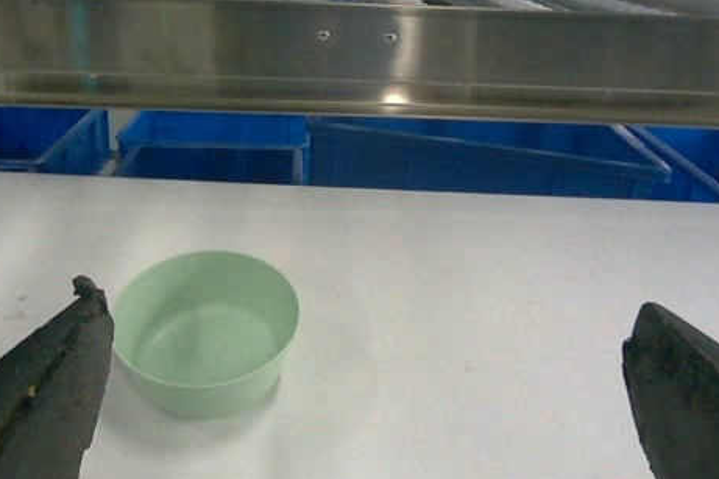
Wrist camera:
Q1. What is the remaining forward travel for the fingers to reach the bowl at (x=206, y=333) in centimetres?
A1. Approx. 24.8 cm.

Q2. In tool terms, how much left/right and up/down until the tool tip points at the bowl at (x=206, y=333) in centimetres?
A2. 9.1 cm left and 24.7 cm down.

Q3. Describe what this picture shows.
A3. A light green bowl sits on a white table between two dark gripper fingers, with blue plastic bins and a metal beam behind it.

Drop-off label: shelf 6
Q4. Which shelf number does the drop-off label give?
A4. Shelf 6

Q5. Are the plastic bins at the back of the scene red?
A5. No, the bins at the back are blue.

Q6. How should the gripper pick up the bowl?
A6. Pinch its rim gently.

